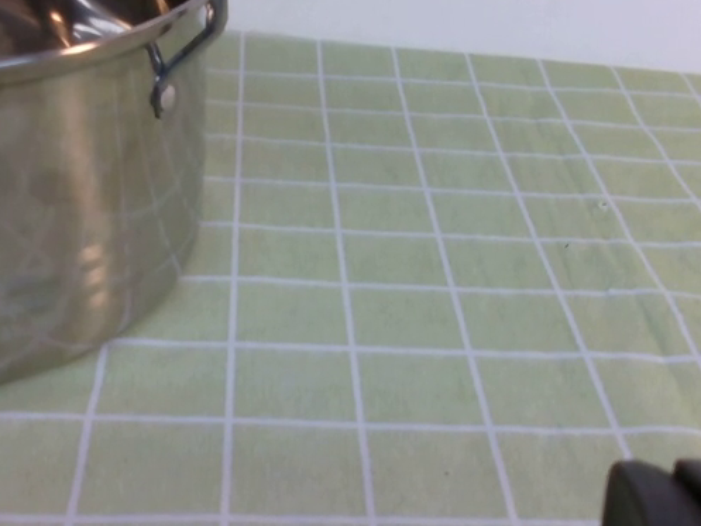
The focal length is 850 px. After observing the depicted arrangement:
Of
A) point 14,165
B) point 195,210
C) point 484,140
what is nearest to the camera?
point 14,165

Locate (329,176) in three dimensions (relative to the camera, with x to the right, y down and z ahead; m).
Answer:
(-0.011, -0.043, 0.431)

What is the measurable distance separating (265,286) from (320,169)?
9.6cm

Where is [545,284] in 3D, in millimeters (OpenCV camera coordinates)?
(87, 10, 388)

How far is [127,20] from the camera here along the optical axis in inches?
14.94

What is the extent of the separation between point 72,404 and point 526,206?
0.800 feet

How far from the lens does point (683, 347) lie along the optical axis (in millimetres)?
367

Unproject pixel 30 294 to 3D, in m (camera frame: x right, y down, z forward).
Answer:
(-0.106, 0.010, 0.280)

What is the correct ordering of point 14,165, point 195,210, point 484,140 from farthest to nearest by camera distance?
point 484,140 > point 195,210 > point 14,165

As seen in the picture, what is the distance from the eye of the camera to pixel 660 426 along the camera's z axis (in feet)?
1.082

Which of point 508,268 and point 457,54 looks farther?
point 457,54

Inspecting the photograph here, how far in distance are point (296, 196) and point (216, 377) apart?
4.92 inches

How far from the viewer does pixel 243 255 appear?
37.5 centimetres

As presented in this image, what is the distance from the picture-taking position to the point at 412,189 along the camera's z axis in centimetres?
43.2

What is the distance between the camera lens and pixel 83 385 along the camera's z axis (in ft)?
1.003

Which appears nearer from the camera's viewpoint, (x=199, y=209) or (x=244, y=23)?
(x=199, y=209)

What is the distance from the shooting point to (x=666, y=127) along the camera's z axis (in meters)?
0.517

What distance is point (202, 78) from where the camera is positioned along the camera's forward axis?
1.017ft

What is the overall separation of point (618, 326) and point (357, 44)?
10.47 inches

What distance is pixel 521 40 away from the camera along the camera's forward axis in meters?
0.556

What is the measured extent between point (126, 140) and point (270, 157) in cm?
16.8

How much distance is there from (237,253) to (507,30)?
10.60 inches
